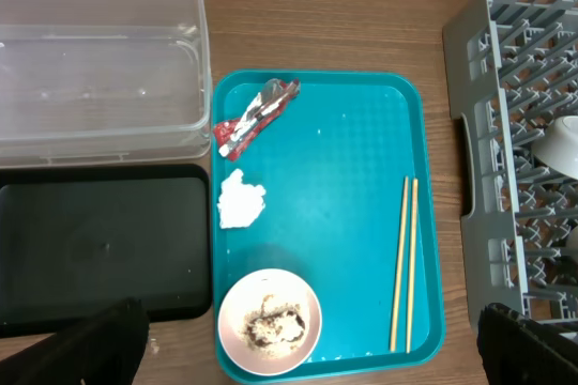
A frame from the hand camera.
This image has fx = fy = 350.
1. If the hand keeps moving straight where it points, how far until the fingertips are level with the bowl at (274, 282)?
268 millimetres
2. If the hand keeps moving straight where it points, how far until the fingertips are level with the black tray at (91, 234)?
293 millimetres
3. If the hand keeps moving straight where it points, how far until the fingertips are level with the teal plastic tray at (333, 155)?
401 millimetres
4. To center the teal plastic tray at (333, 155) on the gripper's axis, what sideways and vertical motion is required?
right: 27 millimetres, then down: 98 millimetres
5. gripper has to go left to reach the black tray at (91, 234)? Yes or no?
yes
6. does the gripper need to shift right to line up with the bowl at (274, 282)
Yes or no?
no
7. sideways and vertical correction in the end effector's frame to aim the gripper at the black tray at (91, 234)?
left: 279 millimetres, then down: 164 millimetres
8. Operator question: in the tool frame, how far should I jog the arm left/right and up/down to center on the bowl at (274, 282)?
left: 50 millimetres, then down: 217 millimetres
